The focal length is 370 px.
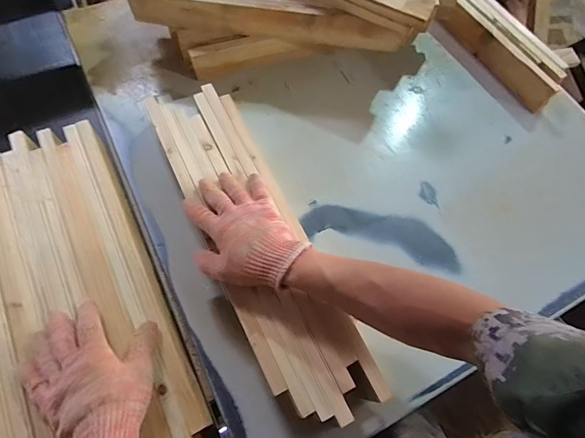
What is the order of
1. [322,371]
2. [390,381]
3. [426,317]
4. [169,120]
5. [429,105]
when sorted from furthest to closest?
[429,105], [169,120], [390,381], [322,371], [426,317]

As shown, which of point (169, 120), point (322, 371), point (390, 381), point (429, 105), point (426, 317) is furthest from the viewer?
point (429, 105)

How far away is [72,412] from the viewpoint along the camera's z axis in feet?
1.256

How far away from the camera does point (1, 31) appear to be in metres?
0.725

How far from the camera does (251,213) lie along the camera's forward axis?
485 mm

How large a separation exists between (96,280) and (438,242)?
0.500 meters

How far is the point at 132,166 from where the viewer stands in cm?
58.5

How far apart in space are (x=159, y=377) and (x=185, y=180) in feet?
0.869

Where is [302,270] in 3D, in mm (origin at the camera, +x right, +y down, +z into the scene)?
(12, 61, 437)

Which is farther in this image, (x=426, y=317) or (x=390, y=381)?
(x=390, y=381)

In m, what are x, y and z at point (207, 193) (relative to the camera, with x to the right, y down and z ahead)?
(-0.117, -0.035, 0.513)

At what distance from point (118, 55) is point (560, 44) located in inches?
49.26

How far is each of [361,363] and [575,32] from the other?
127.7cm

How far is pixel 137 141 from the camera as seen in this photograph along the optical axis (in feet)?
1.955

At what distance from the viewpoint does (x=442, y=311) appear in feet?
1.265

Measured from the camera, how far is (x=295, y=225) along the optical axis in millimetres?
533

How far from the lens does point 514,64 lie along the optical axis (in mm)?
702

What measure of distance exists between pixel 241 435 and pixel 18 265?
365 mm

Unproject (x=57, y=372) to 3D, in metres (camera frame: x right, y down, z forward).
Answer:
(-0.262, 0.172, 0.416)

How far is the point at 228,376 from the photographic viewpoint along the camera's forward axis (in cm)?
49.9

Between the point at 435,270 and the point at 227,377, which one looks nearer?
the point at 227,377

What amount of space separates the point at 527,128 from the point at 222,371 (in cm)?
68.4
